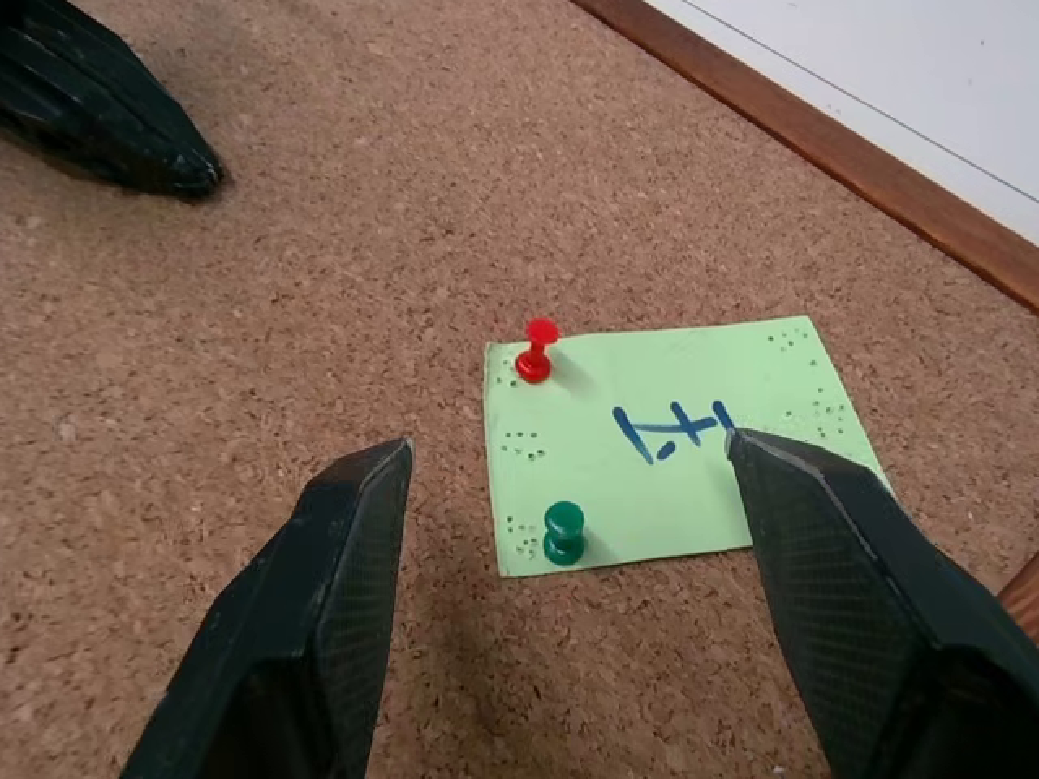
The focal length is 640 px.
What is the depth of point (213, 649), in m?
0.061
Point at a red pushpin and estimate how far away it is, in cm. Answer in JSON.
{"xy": [531, 364], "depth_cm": 13.4}
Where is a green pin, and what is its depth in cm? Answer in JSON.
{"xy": [564, 518], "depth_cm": 10.9}
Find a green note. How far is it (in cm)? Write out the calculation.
Location: (655, 494)
Endpoints: (489, 462), (859, 424)
Size in the image = √((859 − 489)² + (462 − 424)²) = 372 px
True size ≈ 7.7 cm
Depth = focal length × true size / size in the image = 640 × 7.7 / 372 = 13.2 cm
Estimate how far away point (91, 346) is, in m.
0.139
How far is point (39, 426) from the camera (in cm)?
12.8
